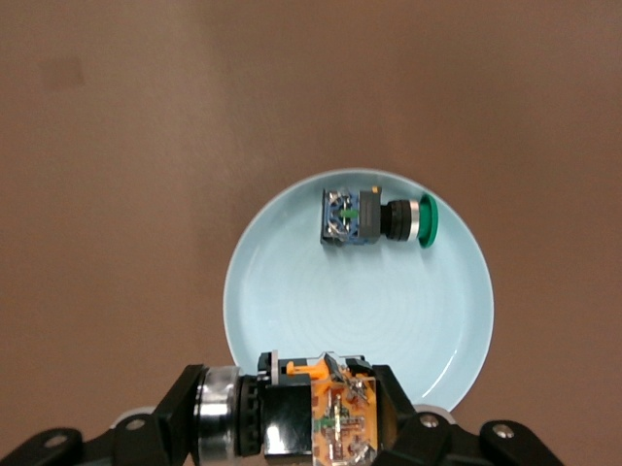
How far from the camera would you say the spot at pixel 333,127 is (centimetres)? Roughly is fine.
29 centimetres
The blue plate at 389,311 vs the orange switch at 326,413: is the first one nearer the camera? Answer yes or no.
no
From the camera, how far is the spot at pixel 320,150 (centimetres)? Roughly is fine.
29 centimetres
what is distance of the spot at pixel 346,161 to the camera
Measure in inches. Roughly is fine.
11 inches
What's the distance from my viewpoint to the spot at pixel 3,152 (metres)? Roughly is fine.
0.27 metres
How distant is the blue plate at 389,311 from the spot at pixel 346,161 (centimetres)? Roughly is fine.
12 centimetres
